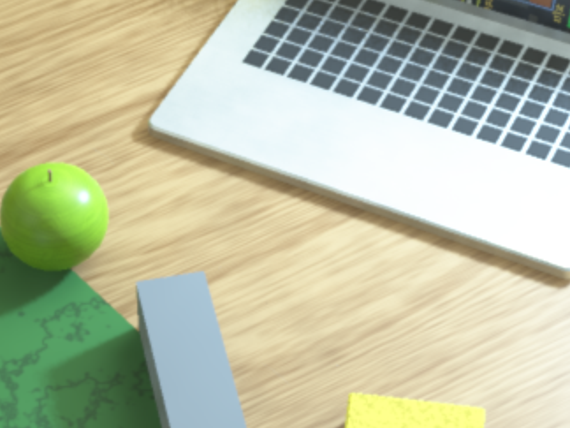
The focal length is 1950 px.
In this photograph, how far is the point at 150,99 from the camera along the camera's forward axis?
1.484 metres

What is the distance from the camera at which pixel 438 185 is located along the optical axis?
141.0cm

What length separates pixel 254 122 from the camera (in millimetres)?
1451

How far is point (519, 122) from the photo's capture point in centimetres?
145.5

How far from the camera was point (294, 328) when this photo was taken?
133.0 centimetres

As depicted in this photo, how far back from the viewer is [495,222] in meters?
1.386

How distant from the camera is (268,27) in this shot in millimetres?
1524

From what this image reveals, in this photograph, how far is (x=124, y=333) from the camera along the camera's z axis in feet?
4.341

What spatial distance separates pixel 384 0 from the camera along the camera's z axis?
1.549 meters
